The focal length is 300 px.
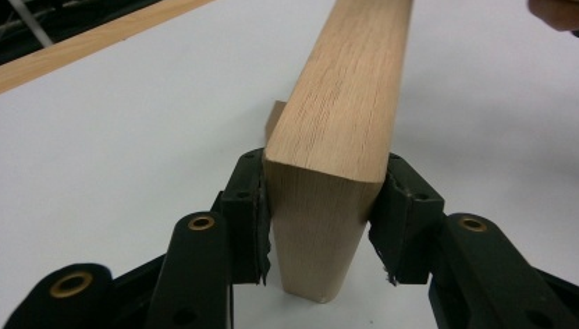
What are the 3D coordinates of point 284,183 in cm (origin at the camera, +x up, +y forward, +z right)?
(-0.5, 7.8, -0.1)

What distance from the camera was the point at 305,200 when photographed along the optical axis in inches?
3.14

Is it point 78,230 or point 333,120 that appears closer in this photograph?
point 333,120

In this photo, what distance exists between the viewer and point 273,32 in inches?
13.06

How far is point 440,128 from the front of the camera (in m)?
0.238

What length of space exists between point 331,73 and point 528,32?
1.133 ft

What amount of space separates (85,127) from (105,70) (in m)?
0.080

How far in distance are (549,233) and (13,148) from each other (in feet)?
1.285

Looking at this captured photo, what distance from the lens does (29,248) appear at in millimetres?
191

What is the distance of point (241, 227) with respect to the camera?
0.074m

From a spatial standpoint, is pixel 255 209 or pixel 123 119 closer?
pixel 255 209

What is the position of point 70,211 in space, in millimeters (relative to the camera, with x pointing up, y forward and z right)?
(-32, 206, -150)

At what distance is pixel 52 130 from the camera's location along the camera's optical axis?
0.254 m

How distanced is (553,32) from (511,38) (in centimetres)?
4.7

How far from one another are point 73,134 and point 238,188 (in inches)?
9.50

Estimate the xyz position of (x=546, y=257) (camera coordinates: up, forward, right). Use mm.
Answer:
(-54, 175, 151)

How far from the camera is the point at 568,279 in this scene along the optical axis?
0.167 metres

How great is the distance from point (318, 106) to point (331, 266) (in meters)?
0.058

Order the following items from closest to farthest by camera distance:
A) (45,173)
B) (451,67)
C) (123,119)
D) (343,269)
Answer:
(343,269) → (45,173) → (123,119) → (451,67)

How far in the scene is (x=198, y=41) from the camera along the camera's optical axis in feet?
1.076

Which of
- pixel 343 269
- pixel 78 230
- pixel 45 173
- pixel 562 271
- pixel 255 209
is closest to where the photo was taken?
pixel 255 209

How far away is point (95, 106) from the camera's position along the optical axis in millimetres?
270

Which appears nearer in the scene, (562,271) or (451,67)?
(562,271)
